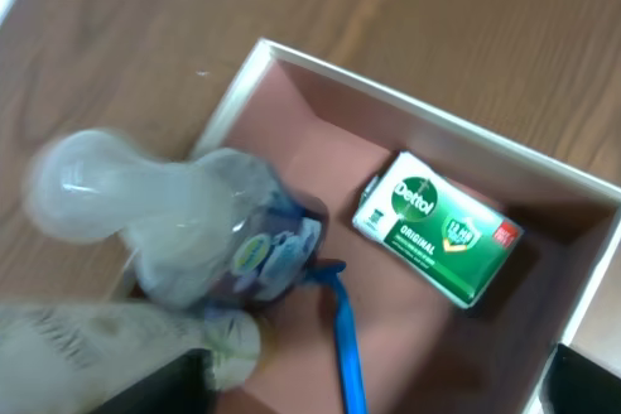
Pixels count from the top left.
Quick sanity check: is the Pantene tube at column 53, row 356 closer than 7 centimeters to the end effector tips? -> no
